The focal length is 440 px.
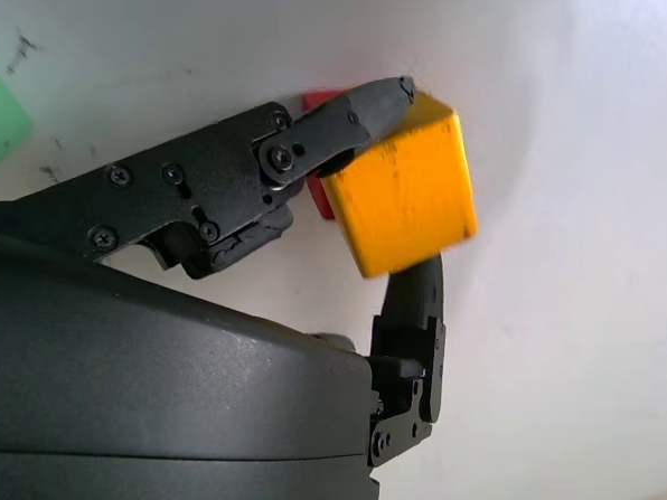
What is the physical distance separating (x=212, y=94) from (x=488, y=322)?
0.250 meters

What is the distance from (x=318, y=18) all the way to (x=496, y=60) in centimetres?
9.6

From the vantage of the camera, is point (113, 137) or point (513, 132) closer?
point (113, 137)

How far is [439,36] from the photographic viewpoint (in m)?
0.215

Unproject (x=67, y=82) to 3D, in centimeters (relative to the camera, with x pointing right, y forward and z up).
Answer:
(-11.6, 19.2, 7.4)

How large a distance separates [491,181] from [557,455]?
35.3cm

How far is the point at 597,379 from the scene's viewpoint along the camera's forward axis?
1.311 feet

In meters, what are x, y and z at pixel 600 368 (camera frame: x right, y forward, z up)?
(0.240, 0.391, -0.107)

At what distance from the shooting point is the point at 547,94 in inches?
9.60

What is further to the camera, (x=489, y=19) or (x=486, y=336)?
(x=486, y=336)

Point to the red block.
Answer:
(320, 198)

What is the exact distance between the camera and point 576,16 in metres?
0.224

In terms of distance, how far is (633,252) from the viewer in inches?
12.71

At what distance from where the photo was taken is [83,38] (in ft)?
0.605

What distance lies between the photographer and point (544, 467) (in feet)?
1.535

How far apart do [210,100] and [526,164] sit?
18.5 cm

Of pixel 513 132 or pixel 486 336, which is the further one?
pixel 486 336

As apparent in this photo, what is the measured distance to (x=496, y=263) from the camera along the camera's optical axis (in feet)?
0.988

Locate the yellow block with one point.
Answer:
[403, 187]
